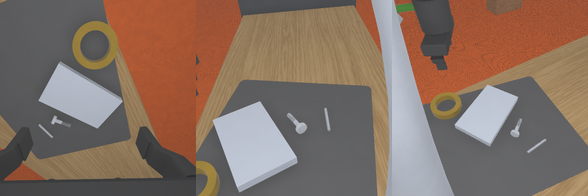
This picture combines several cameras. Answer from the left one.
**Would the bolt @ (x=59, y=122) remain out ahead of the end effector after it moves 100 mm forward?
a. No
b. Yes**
b. Yes

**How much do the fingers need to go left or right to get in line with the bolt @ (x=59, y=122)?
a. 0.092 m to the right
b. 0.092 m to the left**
b. 0.092 m to the left

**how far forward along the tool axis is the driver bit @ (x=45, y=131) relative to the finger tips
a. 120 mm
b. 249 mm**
b. 249 mm

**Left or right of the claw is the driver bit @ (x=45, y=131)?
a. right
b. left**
b. left

